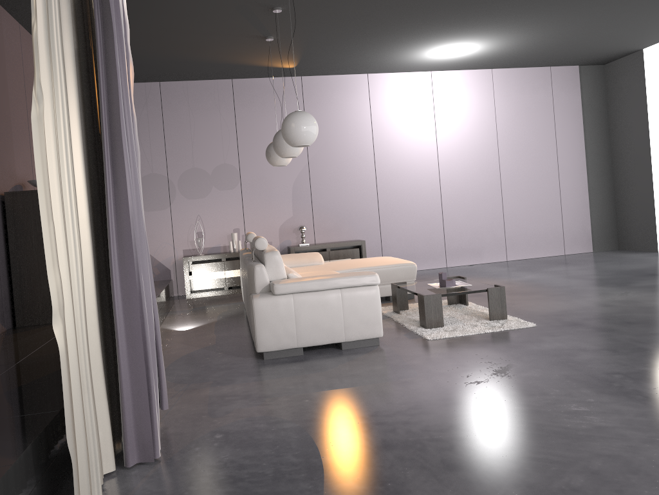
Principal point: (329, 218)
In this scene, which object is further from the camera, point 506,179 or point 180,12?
point 506,179

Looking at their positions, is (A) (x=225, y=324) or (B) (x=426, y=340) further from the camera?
(A) (x=225, y=324)

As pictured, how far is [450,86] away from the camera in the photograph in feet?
28.7

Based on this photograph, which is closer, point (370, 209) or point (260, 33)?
point (260, 33)

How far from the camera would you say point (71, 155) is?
223cm

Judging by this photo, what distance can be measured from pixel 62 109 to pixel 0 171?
2949 millimetres

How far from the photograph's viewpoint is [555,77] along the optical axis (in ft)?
29.7

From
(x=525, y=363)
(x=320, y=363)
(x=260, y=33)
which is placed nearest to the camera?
(x=525, y=363)

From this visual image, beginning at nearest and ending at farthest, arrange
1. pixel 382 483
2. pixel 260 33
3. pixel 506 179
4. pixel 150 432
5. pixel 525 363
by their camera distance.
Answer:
1. pixel 382 483
2. pixel 150 432
3. pixel 525 363
4. pixel 260 33
5. pixel 506 179

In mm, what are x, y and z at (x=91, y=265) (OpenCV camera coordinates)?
(-980, 189, 2343)

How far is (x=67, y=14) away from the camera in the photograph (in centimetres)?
233

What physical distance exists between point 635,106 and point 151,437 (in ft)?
28.4

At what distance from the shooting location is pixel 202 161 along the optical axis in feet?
26.4

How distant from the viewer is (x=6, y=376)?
2.96 m

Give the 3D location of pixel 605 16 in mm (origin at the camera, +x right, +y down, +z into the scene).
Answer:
(3218, -2358, 6635)

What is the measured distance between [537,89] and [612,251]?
112 inches

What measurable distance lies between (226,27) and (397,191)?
147 inches

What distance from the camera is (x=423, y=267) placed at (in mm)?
8657

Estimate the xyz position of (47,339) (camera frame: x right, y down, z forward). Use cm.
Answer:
(-192, 82, 387)

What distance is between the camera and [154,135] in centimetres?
794

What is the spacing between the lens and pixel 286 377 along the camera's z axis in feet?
11.7

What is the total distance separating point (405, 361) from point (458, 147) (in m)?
5.64

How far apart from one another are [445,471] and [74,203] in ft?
5.64
